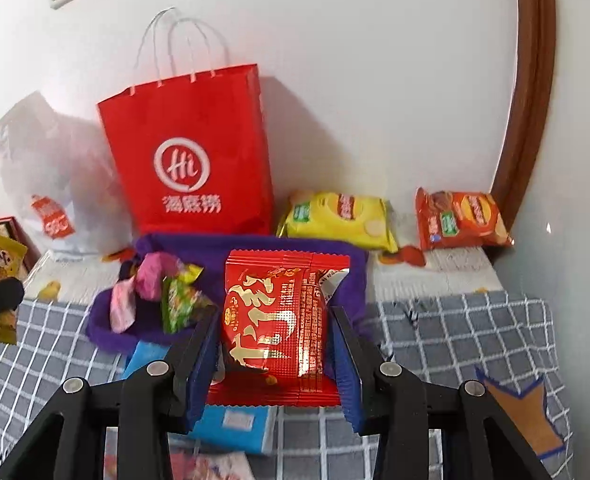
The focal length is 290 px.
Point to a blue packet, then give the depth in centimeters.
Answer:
[231, 430], 20.0 centimeters

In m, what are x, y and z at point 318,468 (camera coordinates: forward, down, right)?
(0.213, 0.217, 0.027)

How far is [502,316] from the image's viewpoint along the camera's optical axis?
12.93 inches

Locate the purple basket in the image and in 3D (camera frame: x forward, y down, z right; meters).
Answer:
(357, 281), at (0.362, 0.053, 0.079)

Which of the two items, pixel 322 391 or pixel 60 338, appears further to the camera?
pixel 60 338

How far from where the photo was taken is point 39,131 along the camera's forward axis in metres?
0.283

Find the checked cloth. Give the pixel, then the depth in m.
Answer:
[457,343], 0.308 m

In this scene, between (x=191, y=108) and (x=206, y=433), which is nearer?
(x=206, y=433)

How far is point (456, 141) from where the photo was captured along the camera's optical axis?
444 mm

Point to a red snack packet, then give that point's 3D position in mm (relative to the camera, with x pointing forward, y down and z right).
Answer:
(276, 323), at (100, 30, -6)

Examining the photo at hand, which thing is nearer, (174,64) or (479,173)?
(174,64)

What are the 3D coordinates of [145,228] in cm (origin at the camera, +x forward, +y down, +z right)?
(44.7, -2.0, -25.3)

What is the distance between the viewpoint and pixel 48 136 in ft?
0.980

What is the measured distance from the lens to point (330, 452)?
22.7 cm

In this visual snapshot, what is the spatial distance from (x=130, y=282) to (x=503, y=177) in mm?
660

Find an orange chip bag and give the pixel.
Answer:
(462, 220)

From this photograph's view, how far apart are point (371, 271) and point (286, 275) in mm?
326

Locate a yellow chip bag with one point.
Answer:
[340,220]

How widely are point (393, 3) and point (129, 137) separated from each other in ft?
1.410

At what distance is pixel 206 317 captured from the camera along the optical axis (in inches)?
3.95

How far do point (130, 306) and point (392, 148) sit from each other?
1.527 feet

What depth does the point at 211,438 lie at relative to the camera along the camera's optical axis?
195 mm

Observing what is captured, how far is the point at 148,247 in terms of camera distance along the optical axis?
1.361ft
